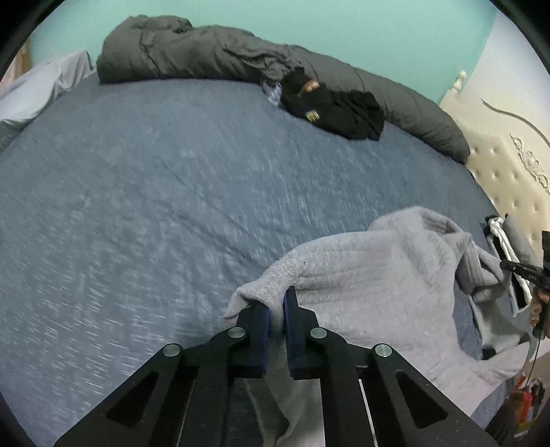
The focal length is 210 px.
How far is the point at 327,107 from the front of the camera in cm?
47.9

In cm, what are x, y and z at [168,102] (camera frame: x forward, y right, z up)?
(38.2, -25.5, 30.8)

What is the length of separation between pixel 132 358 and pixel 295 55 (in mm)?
825

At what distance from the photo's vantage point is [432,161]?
0.668 meters

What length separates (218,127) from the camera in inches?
14.07

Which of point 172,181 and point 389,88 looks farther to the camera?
point 389,88

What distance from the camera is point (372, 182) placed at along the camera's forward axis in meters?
0.403

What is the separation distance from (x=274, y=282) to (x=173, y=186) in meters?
0.211

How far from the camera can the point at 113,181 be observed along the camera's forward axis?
0.743 feet

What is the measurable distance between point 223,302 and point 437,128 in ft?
3.600

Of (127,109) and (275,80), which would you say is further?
(275,80)

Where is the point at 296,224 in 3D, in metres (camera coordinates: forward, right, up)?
(0.272, 0.025, 0.012)

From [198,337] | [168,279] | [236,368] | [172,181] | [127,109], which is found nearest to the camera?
[236,368]

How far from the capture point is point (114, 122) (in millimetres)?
300

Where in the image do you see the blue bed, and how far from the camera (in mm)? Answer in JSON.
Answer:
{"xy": [155, 189], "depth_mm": 240}

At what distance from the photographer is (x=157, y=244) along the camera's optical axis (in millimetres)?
200

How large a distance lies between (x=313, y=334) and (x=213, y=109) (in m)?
0.473

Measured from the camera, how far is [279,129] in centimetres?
40.8

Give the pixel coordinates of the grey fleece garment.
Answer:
(377, 274)
